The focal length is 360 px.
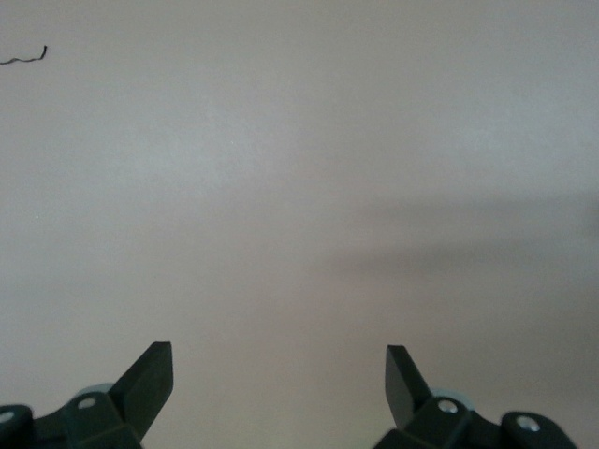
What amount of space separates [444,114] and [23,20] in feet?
2.281

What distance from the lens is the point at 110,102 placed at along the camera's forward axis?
59.7 centimetres

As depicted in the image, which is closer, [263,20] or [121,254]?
[263,20]

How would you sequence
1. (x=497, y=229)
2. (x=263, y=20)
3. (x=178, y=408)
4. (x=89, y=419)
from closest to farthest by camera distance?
(x=89, y=419)
(x=263, y=20)
(x=497, y=229)
(x=178, y=408)

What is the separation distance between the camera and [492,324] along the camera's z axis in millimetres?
634

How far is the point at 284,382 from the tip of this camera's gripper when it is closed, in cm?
54.1

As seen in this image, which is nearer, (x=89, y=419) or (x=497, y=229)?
(x=89, y=419)

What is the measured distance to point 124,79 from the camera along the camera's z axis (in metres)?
0.591

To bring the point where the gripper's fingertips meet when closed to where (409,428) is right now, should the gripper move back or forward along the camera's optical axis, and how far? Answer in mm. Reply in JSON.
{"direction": "back", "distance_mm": 68}

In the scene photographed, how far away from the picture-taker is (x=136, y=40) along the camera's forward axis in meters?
0.582

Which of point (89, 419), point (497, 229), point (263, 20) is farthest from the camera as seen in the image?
point (497, 229)

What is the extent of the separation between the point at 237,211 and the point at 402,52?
37.2 cm

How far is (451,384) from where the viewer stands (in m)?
0.651

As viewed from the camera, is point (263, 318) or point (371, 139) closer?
point (371, 139)

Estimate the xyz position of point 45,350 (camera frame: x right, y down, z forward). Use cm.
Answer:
(-47.3, 22.4, 66.2)

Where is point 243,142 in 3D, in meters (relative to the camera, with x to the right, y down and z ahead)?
(-0.097, -0.142, 0.601)

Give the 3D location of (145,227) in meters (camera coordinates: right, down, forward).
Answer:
(-0.271, -0.001, 0.625)

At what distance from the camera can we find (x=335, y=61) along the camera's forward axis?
0.579m

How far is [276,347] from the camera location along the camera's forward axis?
25.59 inches

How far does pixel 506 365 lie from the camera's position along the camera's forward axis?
644 millimetres

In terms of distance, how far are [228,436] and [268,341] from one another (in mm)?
206

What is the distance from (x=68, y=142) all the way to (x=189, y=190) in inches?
8.62

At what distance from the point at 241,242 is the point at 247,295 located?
0.094m

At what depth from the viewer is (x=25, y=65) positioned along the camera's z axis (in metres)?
0.592

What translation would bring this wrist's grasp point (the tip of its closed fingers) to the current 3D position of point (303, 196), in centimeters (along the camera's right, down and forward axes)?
(1.2, -11.5, 44.7)

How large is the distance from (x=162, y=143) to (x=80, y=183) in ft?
0.530

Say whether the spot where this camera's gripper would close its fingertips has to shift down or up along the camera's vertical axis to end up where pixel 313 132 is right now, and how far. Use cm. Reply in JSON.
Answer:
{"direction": "up", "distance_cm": 22.0}
